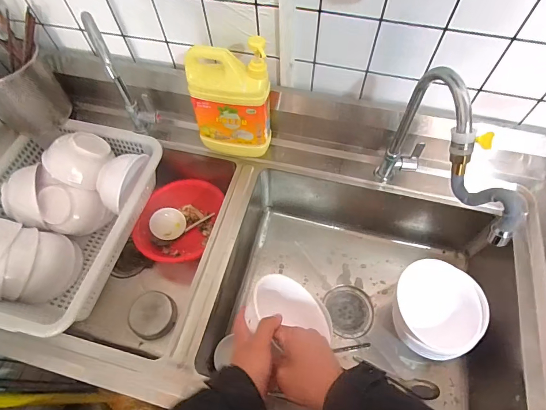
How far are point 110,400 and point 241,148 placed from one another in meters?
1.011

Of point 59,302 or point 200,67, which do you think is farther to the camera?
point 59,302

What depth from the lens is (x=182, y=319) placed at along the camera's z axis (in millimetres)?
579

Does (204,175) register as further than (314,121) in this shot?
Yes

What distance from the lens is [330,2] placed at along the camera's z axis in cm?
55.2

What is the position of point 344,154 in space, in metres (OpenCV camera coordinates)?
(0.157, -0.111, 0.751)

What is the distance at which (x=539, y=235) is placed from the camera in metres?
0.631

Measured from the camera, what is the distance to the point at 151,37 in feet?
2.335

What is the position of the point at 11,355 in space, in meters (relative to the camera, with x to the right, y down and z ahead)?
(-0.749, 0.429, 0.976)

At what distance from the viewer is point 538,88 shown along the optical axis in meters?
0.586

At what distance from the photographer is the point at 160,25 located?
67.8cm

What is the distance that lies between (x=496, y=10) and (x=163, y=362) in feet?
2.430

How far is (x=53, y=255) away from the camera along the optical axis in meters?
0.701

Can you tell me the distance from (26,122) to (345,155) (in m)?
0.738

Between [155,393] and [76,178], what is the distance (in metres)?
0.479

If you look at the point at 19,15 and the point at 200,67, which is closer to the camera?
the point at 200,67

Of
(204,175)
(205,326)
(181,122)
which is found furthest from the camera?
(204,175)

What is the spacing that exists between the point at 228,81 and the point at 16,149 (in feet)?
1.832

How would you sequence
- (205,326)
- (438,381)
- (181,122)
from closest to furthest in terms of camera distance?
(205,326)
(438,381)
(181,122)

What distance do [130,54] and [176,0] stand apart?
20.7cm

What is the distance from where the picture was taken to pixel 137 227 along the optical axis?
805mm

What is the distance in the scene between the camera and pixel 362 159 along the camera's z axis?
2.423 feet

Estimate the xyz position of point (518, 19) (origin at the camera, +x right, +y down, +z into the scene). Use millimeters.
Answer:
(360, -271, 500)
